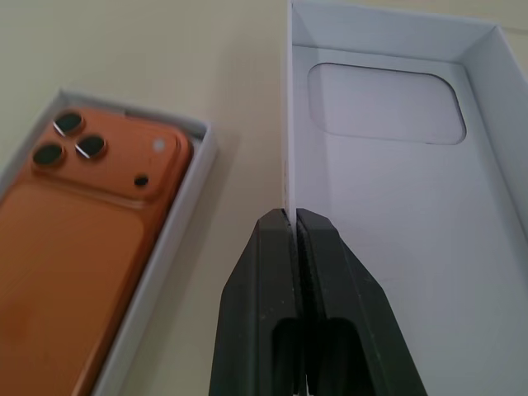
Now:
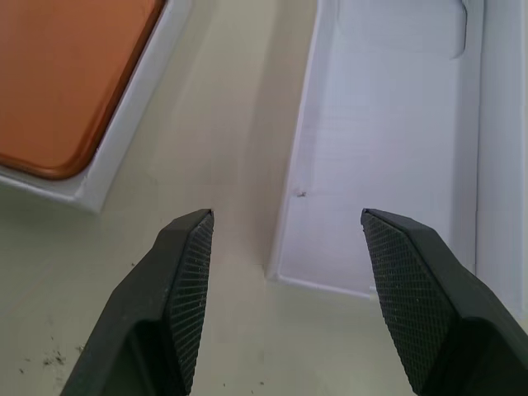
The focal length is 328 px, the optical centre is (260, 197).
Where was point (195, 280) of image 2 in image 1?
on the gripper
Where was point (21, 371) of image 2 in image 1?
out of view
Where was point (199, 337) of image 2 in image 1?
on the gripper
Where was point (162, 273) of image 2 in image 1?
on the gripper
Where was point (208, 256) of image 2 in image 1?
on the gripper
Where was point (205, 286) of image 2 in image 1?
on the gripper
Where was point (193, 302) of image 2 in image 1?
on the gripper
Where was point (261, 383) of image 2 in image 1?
out of view
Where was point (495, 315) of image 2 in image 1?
on the gripper
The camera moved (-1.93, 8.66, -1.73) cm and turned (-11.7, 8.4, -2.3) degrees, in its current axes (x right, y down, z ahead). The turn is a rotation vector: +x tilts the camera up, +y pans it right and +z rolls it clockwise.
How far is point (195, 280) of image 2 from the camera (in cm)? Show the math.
Match in image 1: it moves with the camera, so can't triangulate
Depth ~ 7.6 cm
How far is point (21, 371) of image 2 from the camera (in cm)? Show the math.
Match in image 1: out of view, so can't triangulate
Depth ~ 13.4 cm
